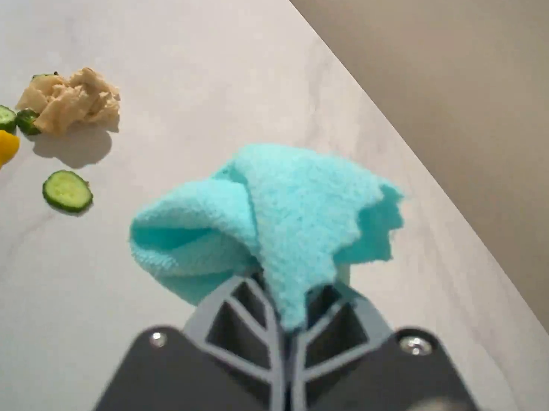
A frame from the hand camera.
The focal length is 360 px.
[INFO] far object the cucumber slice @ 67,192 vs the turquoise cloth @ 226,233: cucumber slice
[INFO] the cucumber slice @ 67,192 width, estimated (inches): 1.2
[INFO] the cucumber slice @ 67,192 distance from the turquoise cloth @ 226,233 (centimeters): 16.9
